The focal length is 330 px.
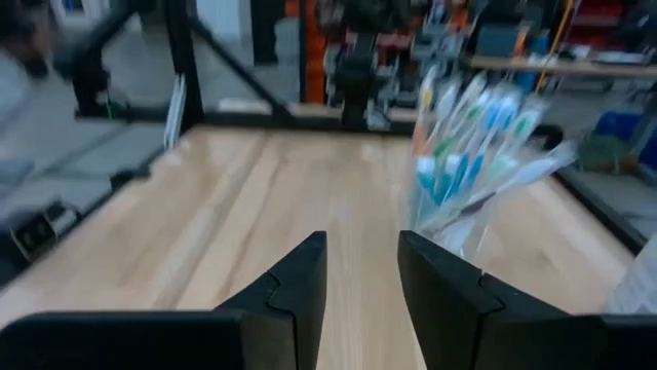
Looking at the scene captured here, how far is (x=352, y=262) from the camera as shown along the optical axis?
395 millimetres

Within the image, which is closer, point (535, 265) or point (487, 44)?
point (535, 265)

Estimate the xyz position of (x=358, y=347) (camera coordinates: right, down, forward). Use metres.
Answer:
(0.026, 0.147, 0.300)

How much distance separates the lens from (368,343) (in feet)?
0.99

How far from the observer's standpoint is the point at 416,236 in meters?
0.10

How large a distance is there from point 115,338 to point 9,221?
480 millimetres

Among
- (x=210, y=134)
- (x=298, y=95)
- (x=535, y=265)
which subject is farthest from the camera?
(x=298, y=95)

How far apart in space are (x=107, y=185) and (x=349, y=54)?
0.50m

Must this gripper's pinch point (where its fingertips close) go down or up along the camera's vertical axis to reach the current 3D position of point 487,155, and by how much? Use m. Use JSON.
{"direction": "up", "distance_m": 0.051}

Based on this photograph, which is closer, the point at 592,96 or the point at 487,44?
the point at 487,44

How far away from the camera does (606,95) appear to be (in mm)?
4075

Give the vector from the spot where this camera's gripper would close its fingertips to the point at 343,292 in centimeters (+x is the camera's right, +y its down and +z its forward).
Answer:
(0.4, 9.5, 24.5)

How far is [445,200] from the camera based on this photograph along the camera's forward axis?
15.00 inches

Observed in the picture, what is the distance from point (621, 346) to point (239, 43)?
5187mm

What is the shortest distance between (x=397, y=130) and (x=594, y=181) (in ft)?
7.77

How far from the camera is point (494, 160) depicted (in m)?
0.34

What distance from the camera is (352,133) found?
747 mm

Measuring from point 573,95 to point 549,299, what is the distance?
4794 mm

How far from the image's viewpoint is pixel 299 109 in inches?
33.23

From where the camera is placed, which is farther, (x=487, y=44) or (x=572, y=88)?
(x=572, y=88)

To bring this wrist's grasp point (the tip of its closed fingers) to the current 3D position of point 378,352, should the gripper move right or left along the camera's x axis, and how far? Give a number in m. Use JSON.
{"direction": "right", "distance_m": 0.033}

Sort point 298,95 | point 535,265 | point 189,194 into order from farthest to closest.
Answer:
point 298,95 > point 189,194 > point 535,265

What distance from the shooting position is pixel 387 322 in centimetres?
32.4

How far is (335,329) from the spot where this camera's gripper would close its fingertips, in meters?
0.24

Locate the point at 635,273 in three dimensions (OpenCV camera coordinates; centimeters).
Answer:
(27.9, 8.0, 29.9)

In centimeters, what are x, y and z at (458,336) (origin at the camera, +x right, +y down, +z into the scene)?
(2.6, 3.1, 6.7)

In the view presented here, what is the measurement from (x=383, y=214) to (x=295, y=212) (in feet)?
0.42
